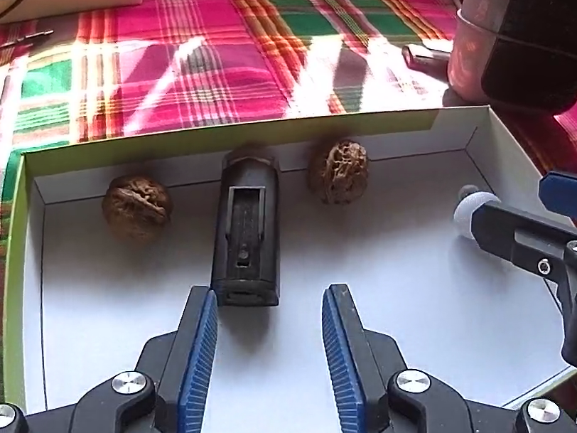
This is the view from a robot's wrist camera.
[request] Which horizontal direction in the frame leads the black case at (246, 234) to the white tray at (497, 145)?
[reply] Right.
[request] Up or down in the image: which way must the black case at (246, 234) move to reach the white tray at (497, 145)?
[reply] Up.
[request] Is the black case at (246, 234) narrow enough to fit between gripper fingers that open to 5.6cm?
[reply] Yep.
